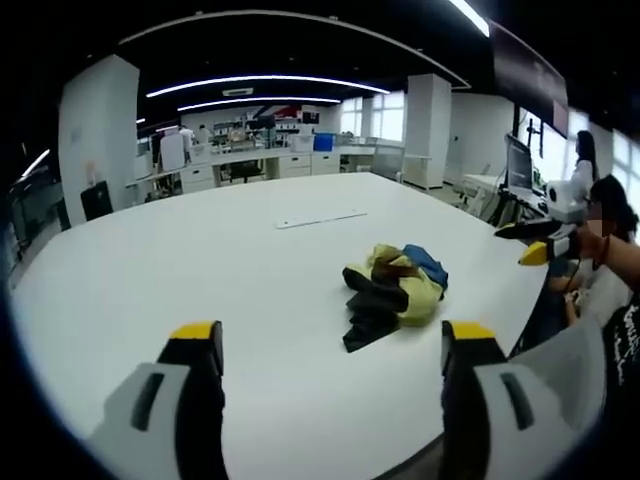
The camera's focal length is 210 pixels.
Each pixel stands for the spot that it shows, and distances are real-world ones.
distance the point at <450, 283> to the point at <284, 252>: 377 mm
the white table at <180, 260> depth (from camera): 423 mm
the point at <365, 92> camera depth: 5750 mm
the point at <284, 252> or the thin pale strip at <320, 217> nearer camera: the point at <284, 252>
